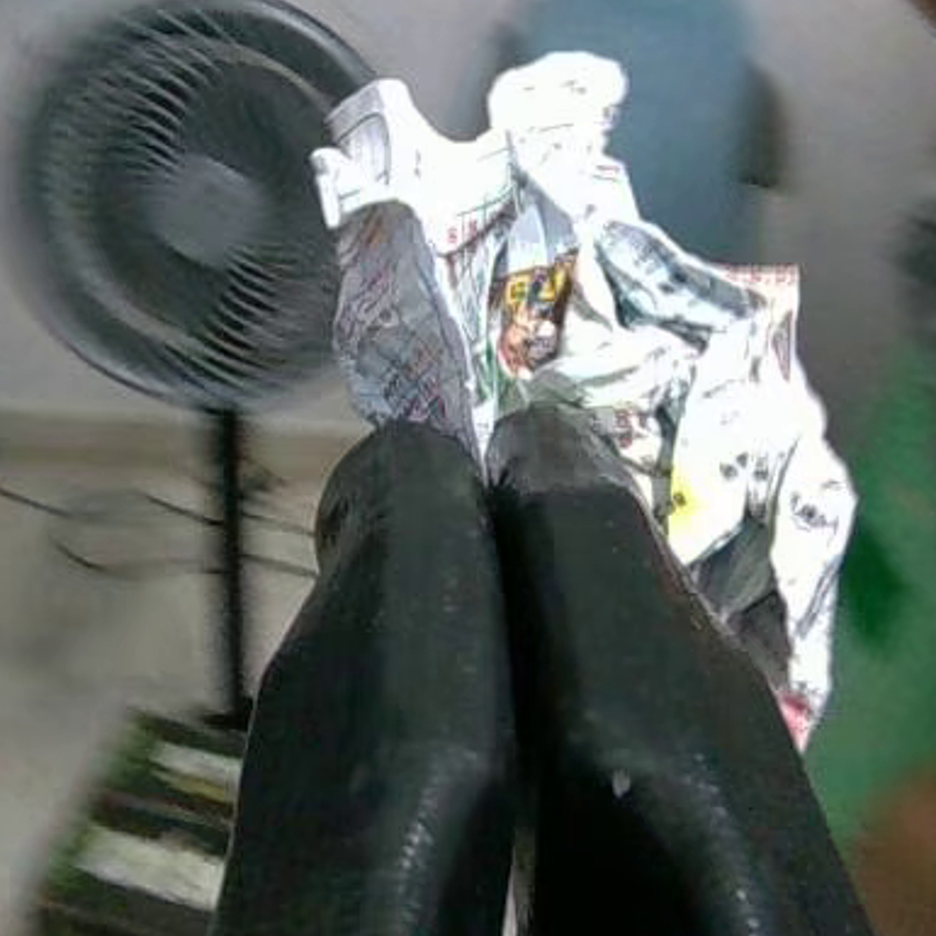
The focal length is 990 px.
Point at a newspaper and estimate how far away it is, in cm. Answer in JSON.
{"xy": [509, 283], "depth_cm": 11.2}
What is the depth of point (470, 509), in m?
0.07
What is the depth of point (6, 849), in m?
0.94
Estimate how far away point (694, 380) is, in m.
0.12
